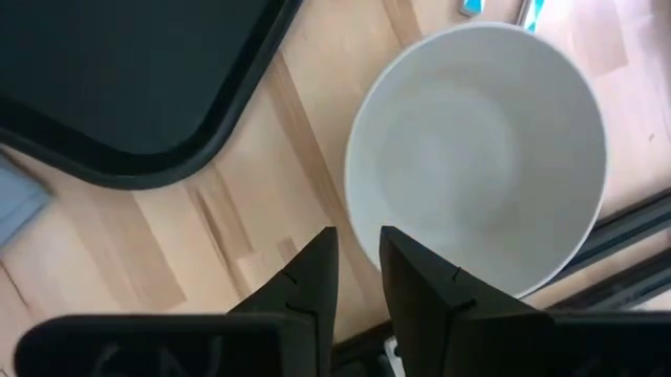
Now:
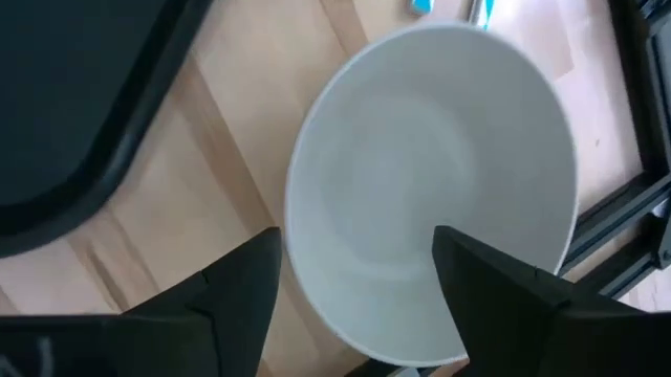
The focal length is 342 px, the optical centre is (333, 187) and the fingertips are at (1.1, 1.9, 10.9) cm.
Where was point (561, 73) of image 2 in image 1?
[613, 68]
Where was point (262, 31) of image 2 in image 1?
[335, 28]
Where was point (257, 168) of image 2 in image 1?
[324, 143]
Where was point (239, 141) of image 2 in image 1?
[311, 119]
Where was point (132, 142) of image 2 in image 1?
[234, 116]
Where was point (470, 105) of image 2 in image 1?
[512, 96]
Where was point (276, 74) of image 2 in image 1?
[343, 64]
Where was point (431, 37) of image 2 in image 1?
[473, 34]
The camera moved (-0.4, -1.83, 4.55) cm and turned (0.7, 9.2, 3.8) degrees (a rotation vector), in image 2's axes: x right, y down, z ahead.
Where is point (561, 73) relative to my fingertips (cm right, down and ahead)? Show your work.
In image 1: (613, 68)
Lens distortion: small
With the camera's turn undone = (613, 68) rotated by (-0.7, -9.2, -3.8) degrees = (523, 70)
Shift in x = 523 - 561 = -38 px
Pixels from centre = 523 - 333 = 190 px
Depth = (focal length * move right - pixels from centre * move ahead) / shift = (342 * (-0.4) - 190 * 4.55) / (-38) = (-136.8 - 864.5) / (-38) = -1001.3 / (-38) = 26.3 cm
Right of the camera: about 17.7 cm
Down from the camera: about -8.9 cm
From the fingertips = (right, down, depth) - fingertips = (17.7, -8.9, 26.3) - (1.1, 1.9, 10.9) = (16.6, -10.8, 15.4) cm
Between the fingers? no
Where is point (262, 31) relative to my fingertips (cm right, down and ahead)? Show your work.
In image 1: (335, 28)
Lens distortion: small
With the camera's turn undone = (335, 28) rotated by (-0.7, -9.2, -3.8) degrees = (269, 33)
Shift in x = 269 - 262 = 7 px, too small to triangulate
Depth: about 19.5 cm
Right of the camera = (x - centre x) * depth / focal length = (262 - 333) * 19.5 / 342 = -4.0 cm
Down from the camera = (y - centre y) * depth / focal length = (31 - 187) * 19.5 / 342 = -8.9 cm
From the fingertips = (right, down, depth) - fingertips = (-4.0, -8.9, 19.5) - (1.1, 1.9, 10.9) = (-5.1, -10.8, 8.6) cm
Between the fingers? no
